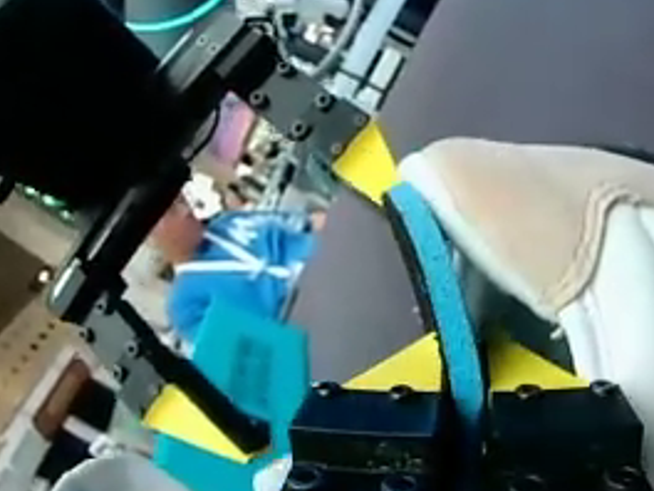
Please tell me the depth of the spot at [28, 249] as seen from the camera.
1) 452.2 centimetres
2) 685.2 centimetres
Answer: 2
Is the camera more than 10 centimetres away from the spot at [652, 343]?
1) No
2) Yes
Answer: 1
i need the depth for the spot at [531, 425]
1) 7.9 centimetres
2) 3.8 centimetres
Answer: 1
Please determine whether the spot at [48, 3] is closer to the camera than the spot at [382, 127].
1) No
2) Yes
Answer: 2
